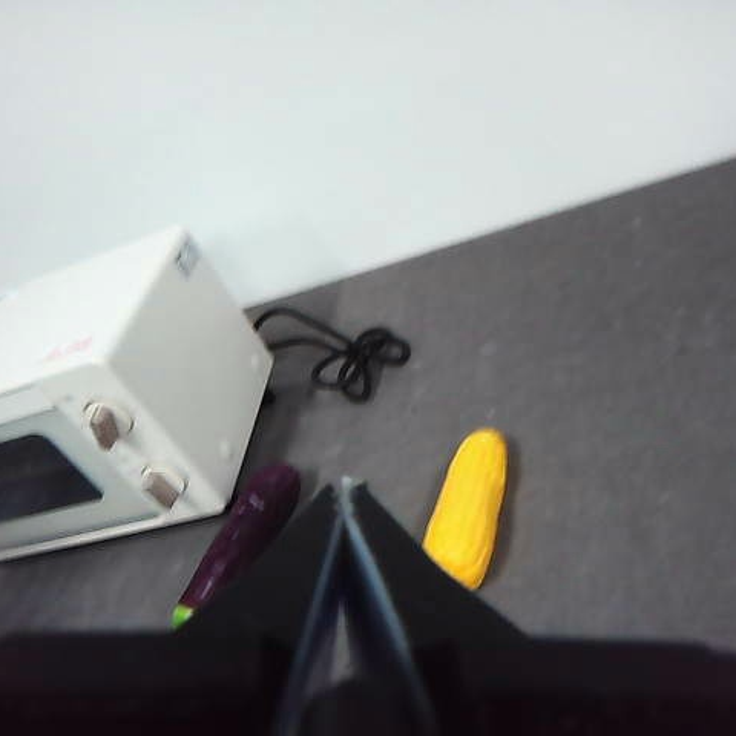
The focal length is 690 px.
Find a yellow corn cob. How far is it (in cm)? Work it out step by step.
Pixel: (462, 529)
Edge pixels: (441, 495), (499, 515)
Apparent size = sqrt((499 - 441)**2 + (515 - 495)**2) = 61 px
True size ~ 4.1 cm
Distance from the camera = focal length * true size / apparent size = 690 * 4.1 / 61 = 46.4 cm
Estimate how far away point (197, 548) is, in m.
0.599
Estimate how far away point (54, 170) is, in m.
0.819
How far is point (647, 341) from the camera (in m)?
0.564
